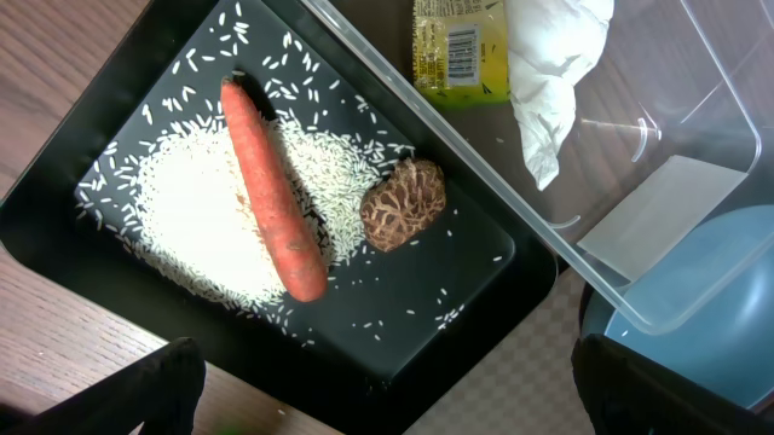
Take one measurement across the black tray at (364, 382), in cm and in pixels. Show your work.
Physical size ~ 27.5 cm
Opposite edges: (93, 82), (473, 364)
Size in pixels = sqrt((473 - 93)**2 + (364 - 82)**2) = 473 px
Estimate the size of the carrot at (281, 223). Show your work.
Physical size ~ 13.3 cm
Opposite edges: (221, 85), (314, 299)
Size in pixels = sqrt((314 - 221)**2 + (299 - 85)**2) = 233 px
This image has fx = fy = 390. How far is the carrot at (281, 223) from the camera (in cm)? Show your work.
Distance = focal length * physical size / size in pixels = 390 * 13.3 / 233 = 22.3 cm
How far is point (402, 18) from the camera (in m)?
0.226
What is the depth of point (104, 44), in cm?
20.5
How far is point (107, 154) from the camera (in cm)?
22.1
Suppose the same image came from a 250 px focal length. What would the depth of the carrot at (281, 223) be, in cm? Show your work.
Distance = focal length * physical size / size in pixels = 250 * 13.3 / 233 = 14.3 cm
